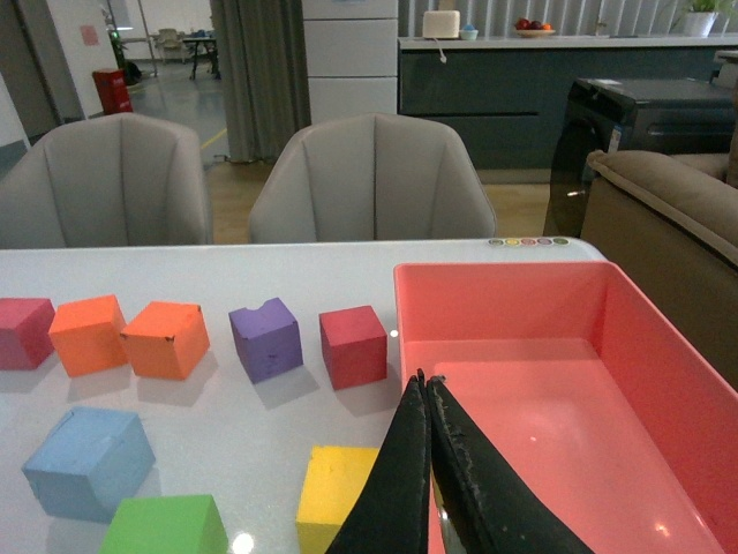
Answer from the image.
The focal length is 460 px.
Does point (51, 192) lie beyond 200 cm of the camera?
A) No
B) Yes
A)
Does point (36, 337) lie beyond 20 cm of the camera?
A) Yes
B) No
A)
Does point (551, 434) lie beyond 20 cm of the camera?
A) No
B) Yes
B)
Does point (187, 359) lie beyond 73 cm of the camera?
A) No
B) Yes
A)
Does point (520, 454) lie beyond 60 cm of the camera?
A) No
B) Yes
A)
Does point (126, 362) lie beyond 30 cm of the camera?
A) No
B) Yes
B)
